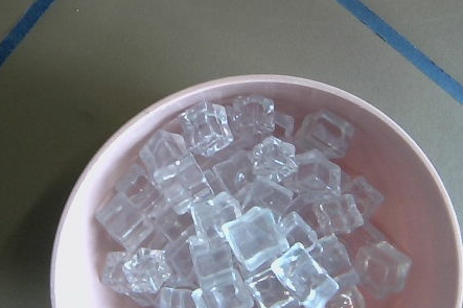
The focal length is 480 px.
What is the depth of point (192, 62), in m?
0.329
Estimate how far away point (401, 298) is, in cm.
27.3
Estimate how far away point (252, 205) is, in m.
0.271
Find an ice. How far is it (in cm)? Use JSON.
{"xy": [254, 236], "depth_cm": 25.3}
